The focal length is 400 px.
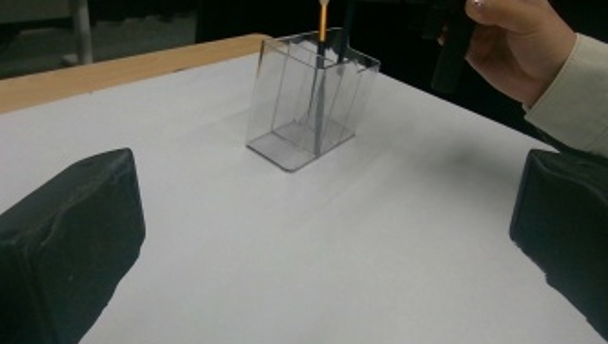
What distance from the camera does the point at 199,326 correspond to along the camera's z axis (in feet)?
0.72

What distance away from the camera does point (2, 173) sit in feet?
0.92

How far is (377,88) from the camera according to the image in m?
0.59

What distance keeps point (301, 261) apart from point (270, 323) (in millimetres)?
56

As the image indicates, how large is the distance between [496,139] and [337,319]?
40.3 cm

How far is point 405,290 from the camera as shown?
0.28m

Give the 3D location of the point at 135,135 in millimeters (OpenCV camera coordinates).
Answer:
(-153, -33, 357)

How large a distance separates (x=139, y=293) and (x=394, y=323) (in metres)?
0.16

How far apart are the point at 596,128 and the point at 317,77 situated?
0.25m

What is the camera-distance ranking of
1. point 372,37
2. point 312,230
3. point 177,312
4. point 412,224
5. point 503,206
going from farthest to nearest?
1. point 372,37
2. point 503,206
3. point 412,224
4. point 312,230
5. point 177,312

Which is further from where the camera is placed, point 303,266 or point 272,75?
point 272,75

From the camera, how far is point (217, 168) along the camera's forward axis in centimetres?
34.5

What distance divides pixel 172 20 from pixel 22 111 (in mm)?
2513

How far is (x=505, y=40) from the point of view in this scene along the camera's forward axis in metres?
0.37

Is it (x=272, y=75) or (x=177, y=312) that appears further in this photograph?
(x=272, y=75)

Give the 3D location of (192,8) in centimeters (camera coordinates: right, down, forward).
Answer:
(-74.3, -108.4, 262.2)

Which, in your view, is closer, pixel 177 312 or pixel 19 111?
pixel 177 312

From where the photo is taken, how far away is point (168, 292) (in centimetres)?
23.4

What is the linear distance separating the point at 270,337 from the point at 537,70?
32.0cm

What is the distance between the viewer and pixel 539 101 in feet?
1.17

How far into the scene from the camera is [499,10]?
0.32m

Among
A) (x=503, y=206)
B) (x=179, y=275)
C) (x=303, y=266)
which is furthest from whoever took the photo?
(x=503, y=206)

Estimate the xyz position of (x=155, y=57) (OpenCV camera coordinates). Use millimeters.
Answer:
(-206, -159, 547)
